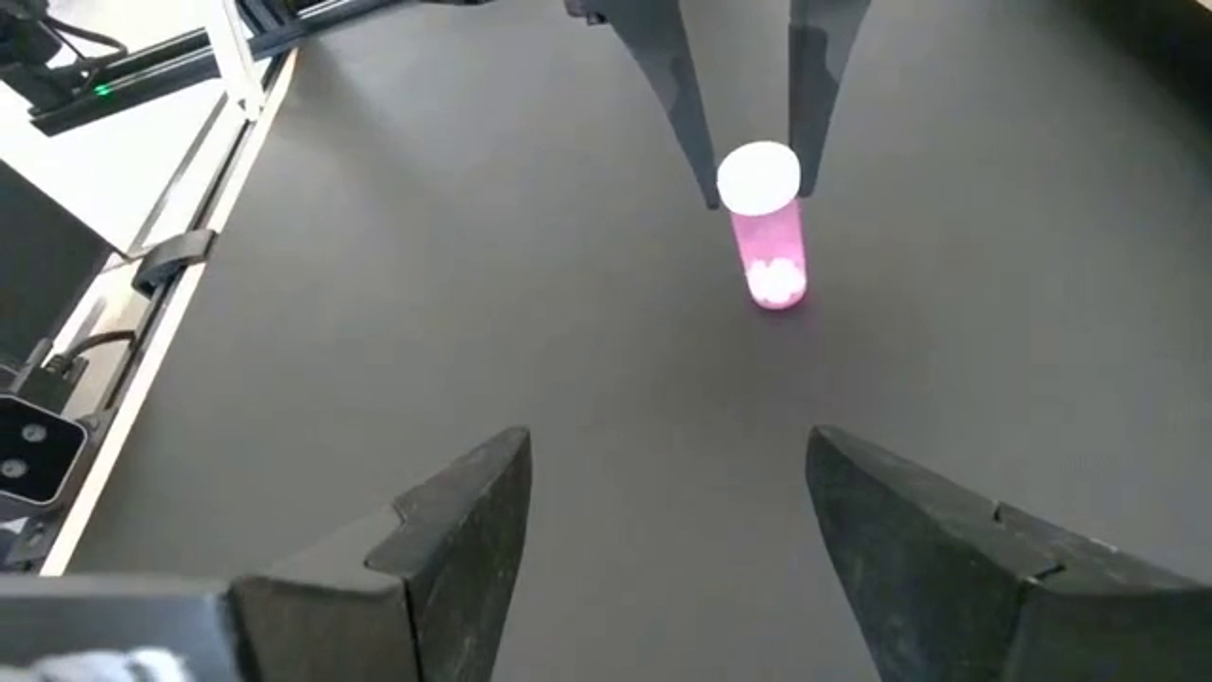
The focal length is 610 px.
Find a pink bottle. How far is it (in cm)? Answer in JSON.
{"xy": [760, 169], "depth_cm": 20.0}
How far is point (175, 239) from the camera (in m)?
0.403
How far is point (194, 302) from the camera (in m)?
0.361
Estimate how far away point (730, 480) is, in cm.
20.6
